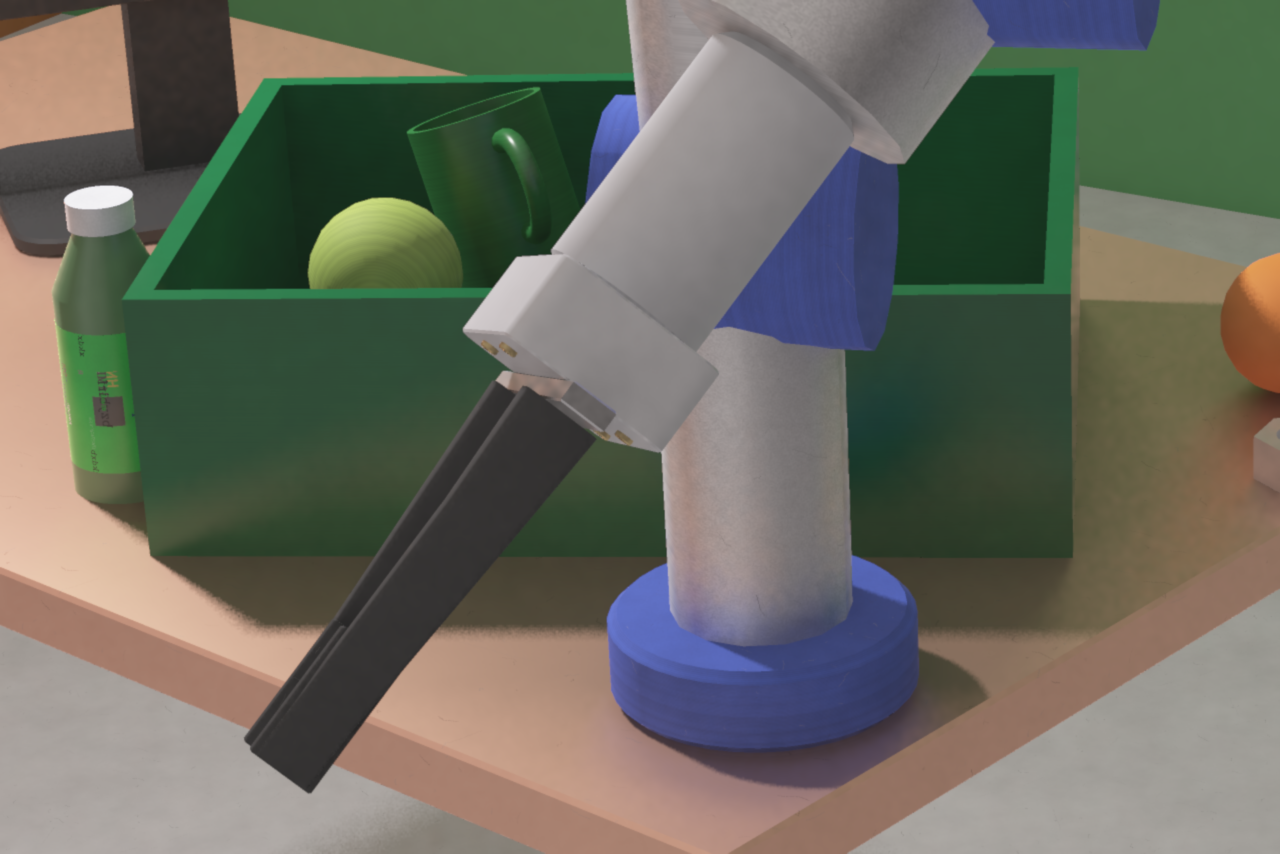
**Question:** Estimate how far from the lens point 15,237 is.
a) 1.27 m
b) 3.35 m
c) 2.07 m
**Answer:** c

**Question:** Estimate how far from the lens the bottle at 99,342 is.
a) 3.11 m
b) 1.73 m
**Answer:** b

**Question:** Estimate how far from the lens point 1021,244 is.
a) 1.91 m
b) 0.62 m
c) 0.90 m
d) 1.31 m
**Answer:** a

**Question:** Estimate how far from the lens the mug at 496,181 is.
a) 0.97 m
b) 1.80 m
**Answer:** b

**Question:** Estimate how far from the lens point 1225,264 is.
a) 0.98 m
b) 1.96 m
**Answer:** b

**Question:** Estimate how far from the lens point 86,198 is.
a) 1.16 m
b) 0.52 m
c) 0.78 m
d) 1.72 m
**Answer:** d

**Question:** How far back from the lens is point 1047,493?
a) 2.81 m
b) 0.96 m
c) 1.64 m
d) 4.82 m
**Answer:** c

